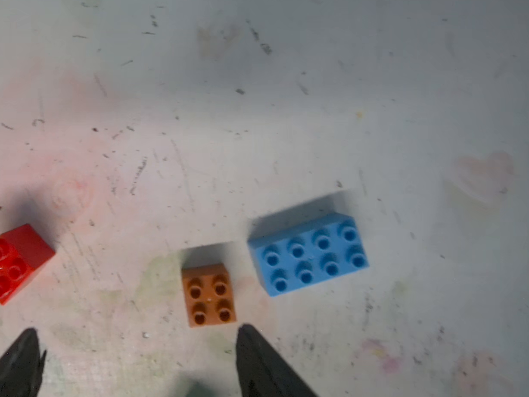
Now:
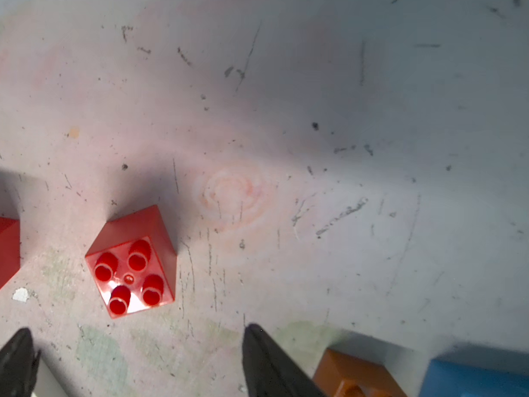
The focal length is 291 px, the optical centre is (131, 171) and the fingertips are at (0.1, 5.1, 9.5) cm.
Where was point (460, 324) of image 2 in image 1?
[246, 207]
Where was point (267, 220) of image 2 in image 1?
[98, 198]
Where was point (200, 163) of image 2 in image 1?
[42, 183]
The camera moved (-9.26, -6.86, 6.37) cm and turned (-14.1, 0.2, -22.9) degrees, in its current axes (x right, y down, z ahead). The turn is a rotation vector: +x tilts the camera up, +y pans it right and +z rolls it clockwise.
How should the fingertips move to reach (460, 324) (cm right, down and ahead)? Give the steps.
Match in image 1: (246, 207)
Lens distortion: small
Without the rotation = (246, 207) rotated by (14.1, -0.2, 22.9) degrees = (234, 178)
Shift in x = 234 − 460 = -226 px
Pixels from centre = 234 − 131 = 103 px
Depth = (focal length × move right − pixels from centre × move ahead) / shift = (291 × (-9.26) − 103 × 6.37) / (-226) = (-2694.66 − 656.11) / (-226) = -3350.77 / (-226) = 14.8 cm
Right of the camera ≈ 16.8 cm
Down from the camera ≈ 7.3 cm
Offset = (right, down, depth) − fingertips = (16.8, 7.3, 14.8) − (0.1, 5.1, 9.5) = (16.7, 2.2, 5.3) cm
Would the fingertips close on that exact spot? no
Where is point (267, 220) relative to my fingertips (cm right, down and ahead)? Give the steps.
Match in image 1: (98, 198)
Lens distortion: small
Without the rotation = (98, 198) rotated by (14.1, -0.2, 22.9) degrees = (103, 112)
Shift in x = 103 − 267 = -164 px
Pixels from centre = 103 − 131 = -28 px
Depth = (focal length × move right − pixels from centre × move ahead) / shift = (291 × (-9.26) − (-28) × 6.37) / (-164) = (-2694.66 − (-178.36)) / (-164) = -2516.3 / (-164) = 15.3 cm
Right of the camera ≈ 7.1 cm
Down from the camera ≈ 2.4 cm
Offset = (right, down, depth) − fingertips = (7.1, 2.4, 15.3) − (0.1, 5.1, 9.5) = (7.0, -2.7, 5.8) cm
Would the fingertips close on that exact spot? no
